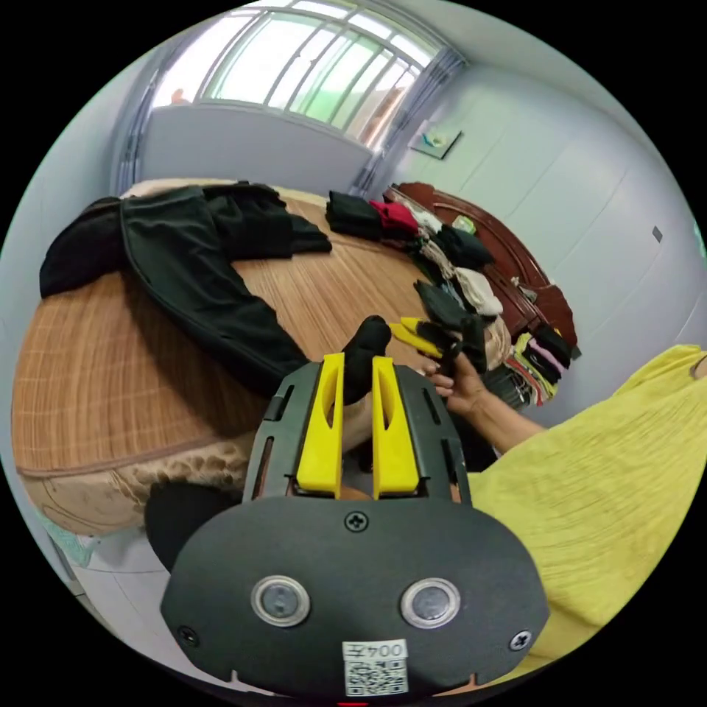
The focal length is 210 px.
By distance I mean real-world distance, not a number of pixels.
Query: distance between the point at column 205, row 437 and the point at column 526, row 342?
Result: 184.6 centimeters
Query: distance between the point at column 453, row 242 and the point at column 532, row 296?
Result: 93.3 centimeters
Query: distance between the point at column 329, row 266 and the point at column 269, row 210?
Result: 31.7 centimeters
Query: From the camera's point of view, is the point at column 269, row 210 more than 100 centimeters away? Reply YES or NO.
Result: NO
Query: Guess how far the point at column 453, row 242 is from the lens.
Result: 122.0 centimeters
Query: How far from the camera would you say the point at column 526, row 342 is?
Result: 125.6 centimeters
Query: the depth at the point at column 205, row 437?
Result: 26.7 centimeters
